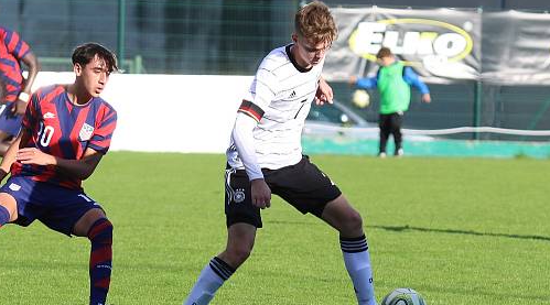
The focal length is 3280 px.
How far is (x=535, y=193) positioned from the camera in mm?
38591

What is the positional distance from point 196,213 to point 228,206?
1480cm

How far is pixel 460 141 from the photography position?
56188mm

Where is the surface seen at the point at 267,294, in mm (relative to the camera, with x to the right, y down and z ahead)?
(-47, 861, 19879)

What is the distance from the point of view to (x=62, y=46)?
60343 mm

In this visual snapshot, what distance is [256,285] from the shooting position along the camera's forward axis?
20675 mm

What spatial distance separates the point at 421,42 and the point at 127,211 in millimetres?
24519

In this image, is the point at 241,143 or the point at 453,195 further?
the point at 453,195

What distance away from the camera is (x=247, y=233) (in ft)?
53.1

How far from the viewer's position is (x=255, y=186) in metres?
15.5

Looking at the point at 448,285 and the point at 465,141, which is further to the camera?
the point at 465,141

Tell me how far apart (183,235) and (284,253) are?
8.11 feet

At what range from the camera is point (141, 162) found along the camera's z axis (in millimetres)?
45881

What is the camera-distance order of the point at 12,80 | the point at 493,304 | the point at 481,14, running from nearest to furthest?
the point at 493,304 → the point at 12,80 → the point at 481,14

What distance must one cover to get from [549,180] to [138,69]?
13.7 meters

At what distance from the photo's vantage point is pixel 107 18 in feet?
183

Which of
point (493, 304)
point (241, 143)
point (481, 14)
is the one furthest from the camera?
point (481, 14)

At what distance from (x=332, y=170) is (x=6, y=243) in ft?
67.5

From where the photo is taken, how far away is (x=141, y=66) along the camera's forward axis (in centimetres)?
5597

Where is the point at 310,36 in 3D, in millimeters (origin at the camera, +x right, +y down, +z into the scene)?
(168, -551, 15637)

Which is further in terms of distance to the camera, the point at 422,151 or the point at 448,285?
the point at 422,151

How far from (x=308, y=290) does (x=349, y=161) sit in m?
29.3

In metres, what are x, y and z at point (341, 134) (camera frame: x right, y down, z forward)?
(1.12, -0.30, 55.40)
